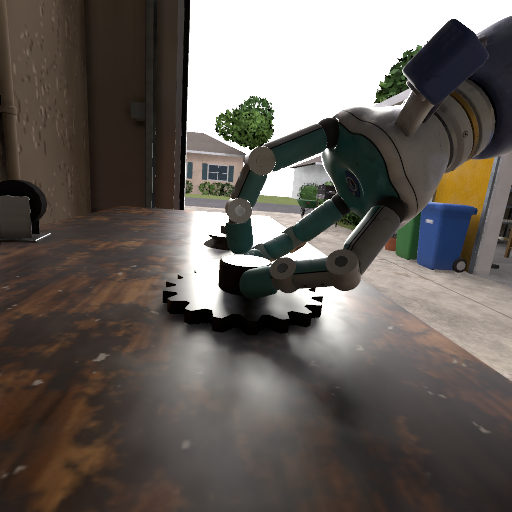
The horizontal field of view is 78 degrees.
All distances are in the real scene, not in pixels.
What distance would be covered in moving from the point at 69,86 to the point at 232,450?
3.664ft

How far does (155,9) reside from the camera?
98.0cm

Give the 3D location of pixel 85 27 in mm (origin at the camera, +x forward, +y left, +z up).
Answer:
(990, 536, 718)

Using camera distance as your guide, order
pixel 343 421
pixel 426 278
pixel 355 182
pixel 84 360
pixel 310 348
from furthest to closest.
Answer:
pixel 426 278, pixel 355 182, pixel 310 348, pixel 84 360, pixel 343 421

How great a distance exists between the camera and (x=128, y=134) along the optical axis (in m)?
1.073

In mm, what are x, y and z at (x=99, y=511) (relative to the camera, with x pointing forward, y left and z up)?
(76, 38, -62)

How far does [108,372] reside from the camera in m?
0.130

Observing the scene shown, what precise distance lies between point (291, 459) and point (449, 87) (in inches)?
6.17

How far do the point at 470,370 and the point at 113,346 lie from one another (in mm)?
173

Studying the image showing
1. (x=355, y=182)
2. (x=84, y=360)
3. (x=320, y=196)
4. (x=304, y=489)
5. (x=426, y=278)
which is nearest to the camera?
(x=304, y=489)

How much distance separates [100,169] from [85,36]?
1.331 ft

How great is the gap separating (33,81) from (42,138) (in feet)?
0.413

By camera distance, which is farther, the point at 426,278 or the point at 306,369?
the point at 426,278

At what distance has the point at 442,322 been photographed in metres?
2.440

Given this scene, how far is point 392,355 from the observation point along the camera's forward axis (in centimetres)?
16.3

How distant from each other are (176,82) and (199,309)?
109.4 centimetres

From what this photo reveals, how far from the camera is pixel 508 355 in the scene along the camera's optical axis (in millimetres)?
1990

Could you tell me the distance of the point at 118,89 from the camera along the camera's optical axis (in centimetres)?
103.9

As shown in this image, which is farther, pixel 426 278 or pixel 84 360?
pixel 426 278

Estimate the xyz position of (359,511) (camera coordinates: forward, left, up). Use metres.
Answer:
(0.081, -0.027, -0.066)

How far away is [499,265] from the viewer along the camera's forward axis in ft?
16.195

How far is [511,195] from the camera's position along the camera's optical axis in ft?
24.886

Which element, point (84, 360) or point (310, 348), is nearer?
point (84, 360)
